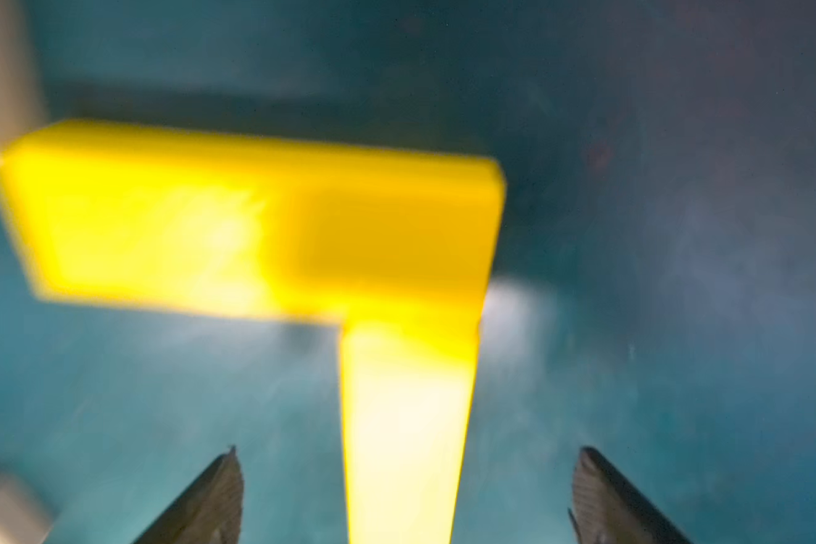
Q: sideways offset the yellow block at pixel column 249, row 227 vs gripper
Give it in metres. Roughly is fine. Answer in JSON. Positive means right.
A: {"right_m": -0.03}
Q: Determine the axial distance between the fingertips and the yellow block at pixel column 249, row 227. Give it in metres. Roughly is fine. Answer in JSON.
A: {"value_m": 0.01}
